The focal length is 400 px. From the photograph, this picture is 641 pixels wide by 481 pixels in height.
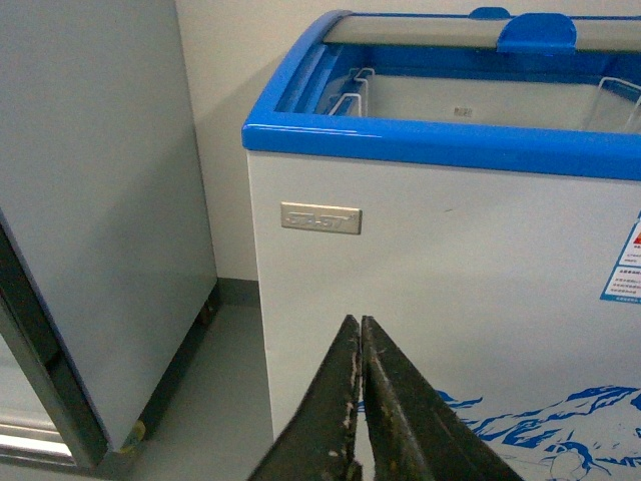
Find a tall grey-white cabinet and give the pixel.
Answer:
(101,200)

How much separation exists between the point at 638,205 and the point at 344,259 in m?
0.230

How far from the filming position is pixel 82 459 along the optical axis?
0.691 metres

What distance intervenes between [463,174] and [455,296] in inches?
4.57

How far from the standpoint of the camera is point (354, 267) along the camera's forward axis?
365 mm

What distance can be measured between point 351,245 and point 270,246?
0.075 m

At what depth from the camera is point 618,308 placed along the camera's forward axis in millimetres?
341

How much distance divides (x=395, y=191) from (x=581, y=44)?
0.308 meters

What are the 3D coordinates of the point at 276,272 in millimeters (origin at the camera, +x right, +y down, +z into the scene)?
(-42, 25, 386)

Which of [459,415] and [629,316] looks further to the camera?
[459,415]

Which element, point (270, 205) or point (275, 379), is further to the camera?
point (275, 379)

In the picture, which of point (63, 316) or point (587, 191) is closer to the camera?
point (587, 191)

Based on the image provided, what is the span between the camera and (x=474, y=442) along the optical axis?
0.062m

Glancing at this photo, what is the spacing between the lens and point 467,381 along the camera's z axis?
0.412 meters

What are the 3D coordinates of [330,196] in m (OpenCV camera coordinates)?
(0.008, -0.041, 0.333)

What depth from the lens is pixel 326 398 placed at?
0.230ft

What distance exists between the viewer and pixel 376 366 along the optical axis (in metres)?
0.080

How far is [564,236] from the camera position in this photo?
1.033ft
